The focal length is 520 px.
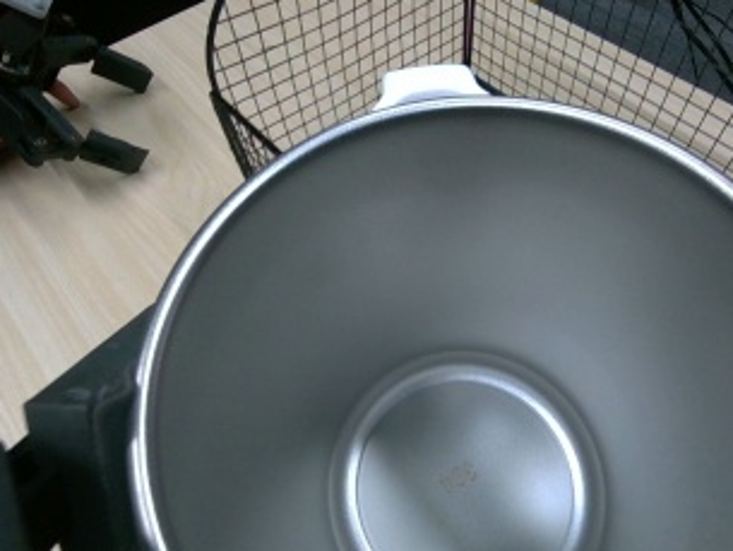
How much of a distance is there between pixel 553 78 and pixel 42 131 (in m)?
0.38

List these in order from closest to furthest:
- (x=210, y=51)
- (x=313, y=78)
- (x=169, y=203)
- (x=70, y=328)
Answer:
(x=210, y=51) → (x=70, y=328) → (x=169, y=203) → (x=313, y=78)

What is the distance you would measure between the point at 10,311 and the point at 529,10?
47.9cm

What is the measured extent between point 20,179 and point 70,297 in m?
0.13

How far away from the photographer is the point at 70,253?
37.4 centimetres

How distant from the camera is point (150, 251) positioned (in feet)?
1.21

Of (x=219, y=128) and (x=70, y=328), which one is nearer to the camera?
(x=70, y=328)

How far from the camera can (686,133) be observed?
370 millimetres

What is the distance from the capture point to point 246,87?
0.45 m

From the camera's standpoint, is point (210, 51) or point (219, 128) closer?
point (210, 51)

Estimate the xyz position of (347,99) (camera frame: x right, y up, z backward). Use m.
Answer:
(-0.014, 0.142, -0.424)

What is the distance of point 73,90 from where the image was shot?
1.553 feet

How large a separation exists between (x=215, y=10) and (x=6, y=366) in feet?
0.79

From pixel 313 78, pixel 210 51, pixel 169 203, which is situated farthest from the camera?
pixel 313 78

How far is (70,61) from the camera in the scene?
1.375 ft

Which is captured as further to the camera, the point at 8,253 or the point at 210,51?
the point at 8,253

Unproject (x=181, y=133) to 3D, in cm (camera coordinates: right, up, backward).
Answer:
(-14.5, 11.2, -42.8)

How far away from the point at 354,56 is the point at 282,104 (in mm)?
81

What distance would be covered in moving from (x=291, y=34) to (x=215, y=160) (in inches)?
6.27

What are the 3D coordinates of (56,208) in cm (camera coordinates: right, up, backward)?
(-22.3, 4.9, -40.0)

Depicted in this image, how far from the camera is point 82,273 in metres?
0.36

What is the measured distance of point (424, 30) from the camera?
471mm

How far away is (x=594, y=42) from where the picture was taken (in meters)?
0.44
